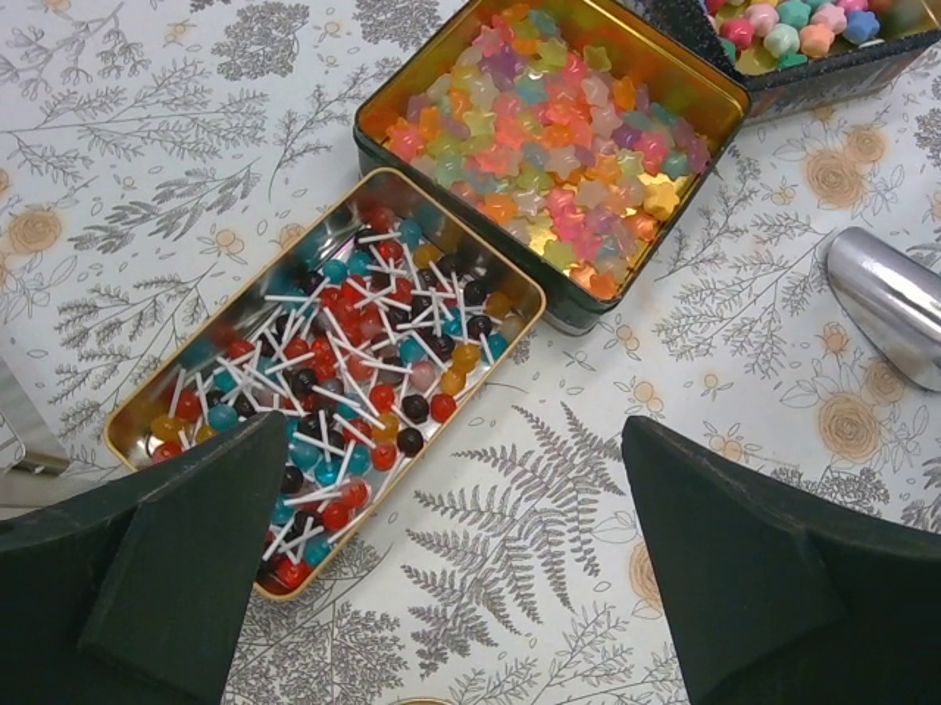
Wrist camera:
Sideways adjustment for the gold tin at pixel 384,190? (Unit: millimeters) left 40 millimetres
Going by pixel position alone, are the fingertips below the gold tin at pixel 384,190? yes
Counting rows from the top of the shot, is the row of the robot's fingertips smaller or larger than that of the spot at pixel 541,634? smaller
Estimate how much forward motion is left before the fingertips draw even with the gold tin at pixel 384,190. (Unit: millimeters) 188 millimetres
